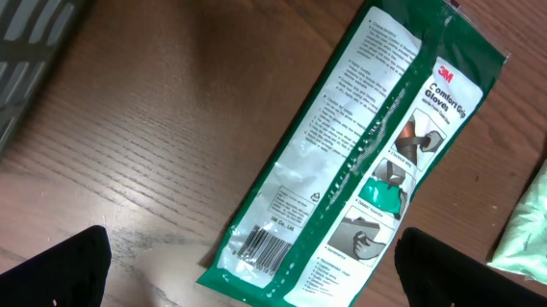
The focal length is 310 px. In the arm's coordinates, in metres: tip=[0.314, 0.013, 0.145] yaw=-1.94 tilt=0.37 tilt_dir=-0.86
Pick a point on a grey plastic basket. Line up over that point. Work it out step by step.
Grey plastic basket: pixel (12, 0)
Where the gripper would land: (214, 150)
Offset right in the image ≈ -0.081 m
Offset up in the image ≈ 0.079 m
Image right, in the arm's axes = (cos(yaw), sin(yaw)) = (cos(-1.94), sin(-1.94)) = (-0.361, -0.933)
Image up, in the arm's axes = (-sin(yaw), cos(yaw)) = (0.933, -0.361)
Move = offset right · image right + offset up · image up = -0.081 · (-0.361, -0.933) + 0.079 · (0.933, -0.361) = (0.103, 0.047) m
Target = tip + move = (0.314, 0.013) + (0.103, 0.047) = (0.417, 0.060) m
Distance to move = √(0.103² + 0.047²) = 0.113 m
Lined up to begin with (within 0.02 m)? 0.113 ≥ 0.02, so no
